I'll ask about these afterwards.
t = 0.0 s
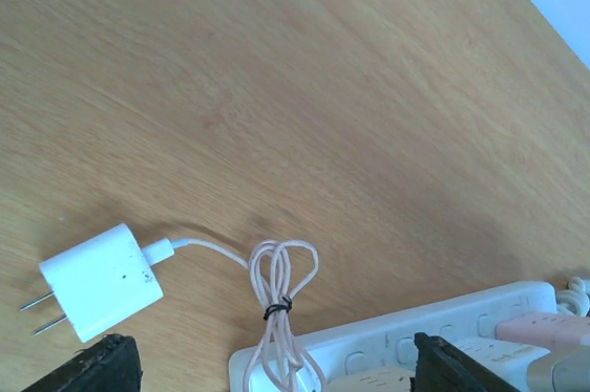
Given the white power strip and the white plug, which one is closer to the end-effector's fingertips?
the white plug
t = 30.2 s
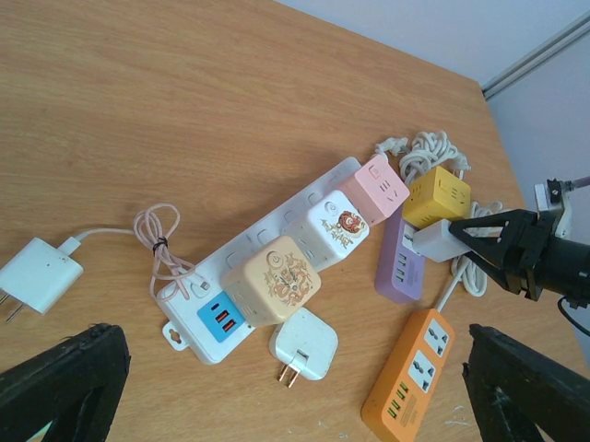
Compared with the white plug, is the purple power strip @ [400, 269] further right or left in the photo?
right
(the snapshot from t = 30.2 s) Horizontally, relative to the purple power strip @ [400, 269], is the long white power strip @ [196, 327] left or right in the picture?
left
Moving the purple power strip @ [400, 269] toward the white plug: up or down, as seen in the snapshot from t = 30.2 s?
down
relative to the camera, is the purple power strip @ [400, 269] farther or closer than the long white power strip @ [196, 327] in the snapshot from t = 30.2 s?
farther
